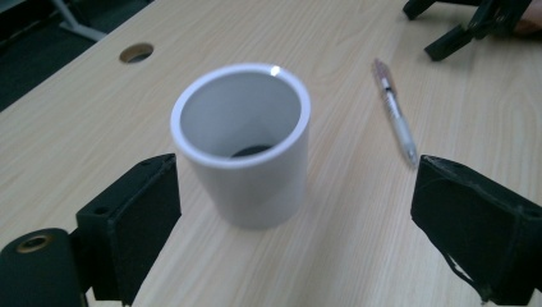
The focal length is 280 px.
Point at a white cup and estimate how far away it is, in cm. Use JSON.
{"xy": [242, 113], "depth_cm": 21.4}
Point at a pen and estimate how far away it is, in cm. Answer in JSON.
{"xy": [382, 77], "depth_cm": 30.0}
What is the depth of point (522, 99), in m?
0.276
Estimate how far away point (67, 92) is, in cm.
35.2
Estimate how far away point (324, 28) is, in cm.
38.3
